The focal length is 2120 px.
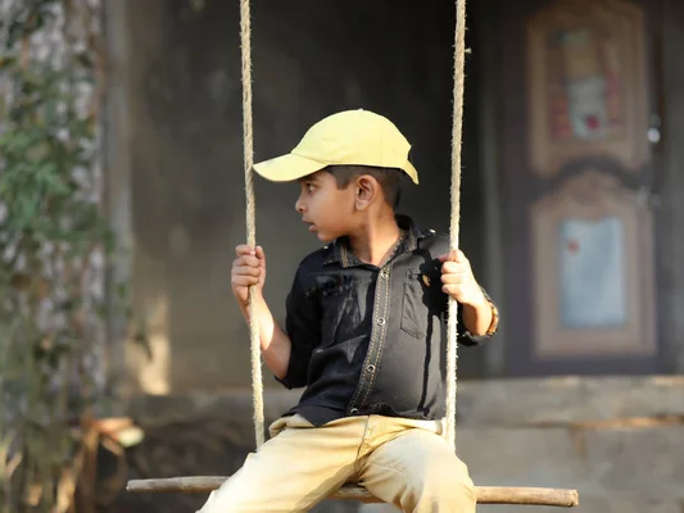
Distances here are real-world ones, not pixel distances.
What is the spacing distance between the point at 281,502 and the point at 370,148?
78cm

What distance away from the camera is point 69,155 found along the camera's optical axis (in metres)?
7.42

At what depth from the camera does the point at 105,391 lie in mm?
8422

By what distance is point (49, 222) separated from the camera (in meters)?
7.20

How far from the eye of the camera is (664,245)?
10825 mm

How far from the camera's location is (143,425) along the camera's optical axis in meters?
8.36

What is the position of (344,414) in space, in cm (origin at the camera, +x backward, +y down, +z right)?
(-445, 33, 1)

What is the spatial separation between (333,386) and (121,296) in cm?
347

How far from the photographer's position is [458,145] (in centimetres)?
451

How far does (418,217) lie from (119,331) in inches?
126

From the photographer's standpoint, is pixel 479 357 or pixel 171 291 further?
pixel 479 357

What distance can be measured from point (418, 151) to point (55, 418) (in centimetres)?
413

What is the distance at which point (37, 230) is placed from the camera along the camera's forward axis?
7.13 meters

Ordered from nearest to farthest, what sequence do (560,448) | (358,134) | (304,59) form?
1. (358,134)
2. (560,448)
3. (304,59)

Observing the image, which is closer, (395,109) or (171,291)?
(171,291)

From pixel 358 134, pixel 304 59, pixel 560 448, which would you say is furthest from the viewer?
pixel 304 59

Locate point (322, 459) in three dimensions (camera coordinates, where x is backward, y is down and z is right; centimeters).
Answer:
(-441, 42, -4)

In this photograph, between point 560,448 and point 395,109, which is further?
point 395,109

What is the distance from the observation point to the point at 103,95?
8.55 meters

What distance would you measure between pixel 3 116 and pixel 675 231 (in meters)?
4.30

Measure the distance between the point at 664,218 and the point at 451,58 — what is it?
1709 mm

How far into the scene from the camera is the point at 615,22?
11.0 meters

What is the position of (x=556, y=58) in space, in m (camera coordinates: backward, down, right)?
(-11.26, -1.05, 1.14)
